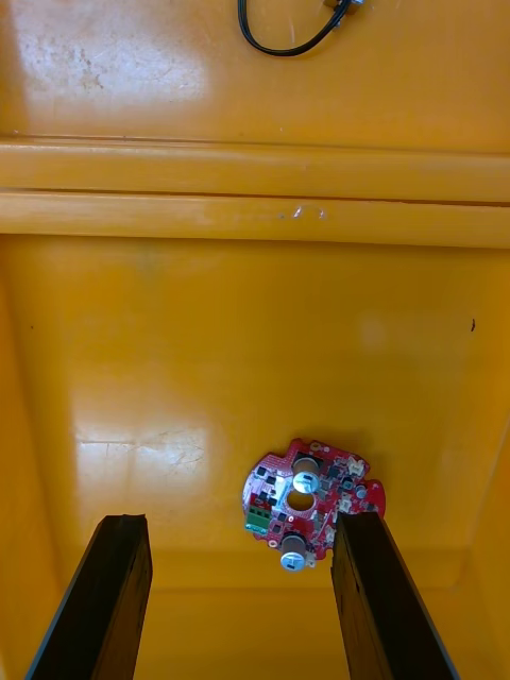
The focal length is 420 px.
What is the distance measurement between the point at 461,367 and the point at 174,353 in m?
0.17

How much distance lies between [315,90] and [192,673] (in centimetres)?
35.7

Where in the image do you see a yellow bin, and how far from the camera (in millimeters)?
(129, 350), 240 millimeters

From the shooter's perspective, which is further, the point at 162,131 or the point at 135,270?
the point at 135,270

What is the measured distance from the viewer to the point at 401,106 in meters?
0.20

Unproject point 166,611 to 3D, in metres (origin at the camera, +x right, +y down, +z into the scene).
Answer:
(-0.058, 0.208, 0.304)

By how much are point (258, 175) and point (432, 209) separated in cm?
6.5

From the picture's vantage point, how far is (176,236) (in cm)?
15.4

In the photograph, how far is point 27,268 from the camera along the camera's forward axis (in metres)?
0.22

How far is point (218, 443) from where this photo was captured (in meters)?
0.27

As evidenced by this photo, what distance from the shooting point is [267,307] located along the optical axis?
9.13 inches

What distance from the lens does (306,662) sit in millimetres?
279

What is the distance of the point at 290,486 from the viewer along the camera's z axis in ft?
0.87

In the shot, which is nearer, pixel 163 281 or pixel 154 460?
pixel 163 281

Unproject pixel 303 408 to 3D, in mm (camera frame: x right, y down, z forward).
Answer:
(36, 48, 256)

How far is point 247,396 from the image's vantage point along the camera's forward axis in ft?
0.83

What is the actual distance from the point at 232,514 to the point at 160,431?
81mm

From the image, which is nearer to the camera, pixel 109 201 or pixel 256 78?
pixel 109 201
